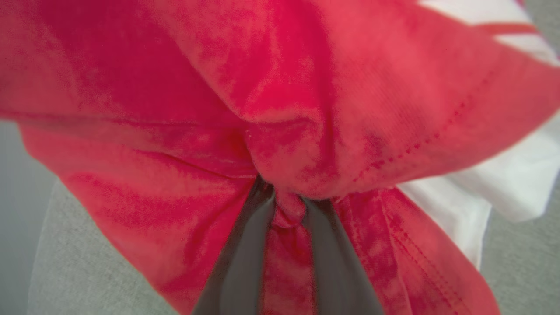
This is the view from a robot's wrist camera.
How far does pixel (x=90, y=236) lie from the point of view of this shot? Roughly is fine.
About 11 centimeters.

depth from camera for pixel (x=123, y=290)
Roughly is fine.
The depth is 11 centimeters.

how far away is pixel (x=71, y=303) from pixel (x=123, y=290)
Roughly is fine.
I get 4 centimeters.

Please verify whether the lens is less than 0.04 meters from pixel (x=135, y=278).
Nope

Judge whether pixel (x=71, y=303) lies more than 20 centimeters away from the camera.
Nope

